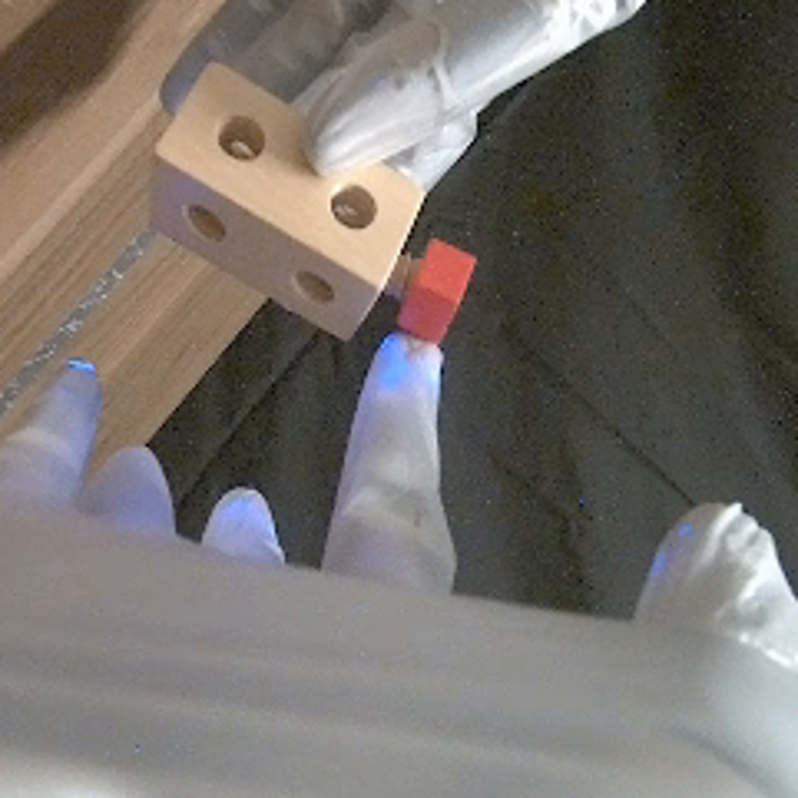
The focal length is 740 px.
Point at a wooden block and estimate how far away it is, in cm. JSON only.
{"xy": [286, 200], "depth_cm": 17.3}
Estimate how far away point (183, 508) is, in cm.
63.2
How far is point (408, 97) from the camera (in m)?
0.175
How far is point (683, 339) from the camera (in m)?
0.686
